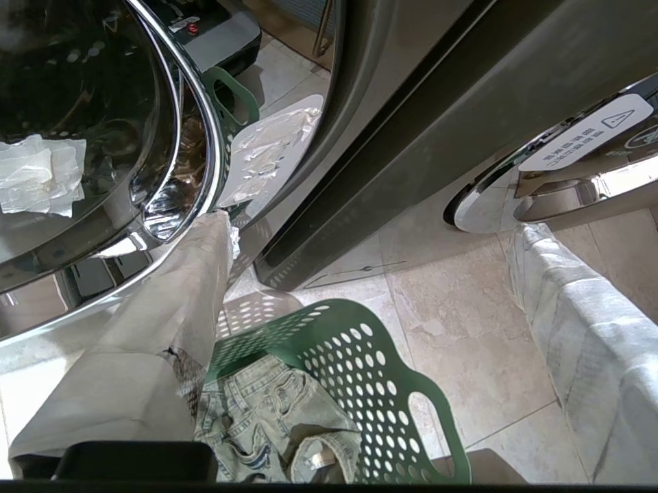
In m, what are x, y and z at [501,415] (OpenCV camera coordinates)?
(0.380, 0.373, 0.966)

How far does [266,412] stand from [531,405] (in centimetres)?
65.3

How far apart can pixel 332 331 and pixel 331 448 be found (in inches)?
7.58

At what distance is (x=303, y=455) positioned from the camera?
66.2 cm

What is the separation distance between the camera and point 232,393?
2.221 ft

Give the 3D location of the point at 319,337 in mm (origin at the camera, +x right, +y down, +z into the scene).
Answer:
(-14, 126, 619)

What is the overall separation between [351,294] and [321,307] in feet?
1.227

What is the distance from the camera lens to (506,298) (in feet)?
3.571

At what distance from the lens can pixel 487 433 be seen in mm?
939

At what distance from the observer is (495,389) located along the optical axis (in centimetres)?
98.6

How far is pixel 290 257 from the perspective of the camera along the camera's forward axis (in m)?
0.623

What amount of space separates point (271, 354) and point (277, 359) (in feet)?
0.044

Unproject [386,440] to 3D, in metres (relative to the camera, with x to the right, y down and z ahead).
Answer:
(0.074, 0.252, 0.569)

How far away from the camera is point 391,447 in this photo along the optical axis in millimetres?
565

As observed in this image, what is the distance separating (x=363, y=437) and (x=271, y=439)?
0.524 feet

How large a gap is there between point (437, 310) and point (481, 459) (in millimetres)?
316

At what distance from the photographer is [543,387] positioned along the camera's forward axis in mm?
1037

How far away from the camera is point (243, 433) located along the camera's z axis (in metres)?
0.672
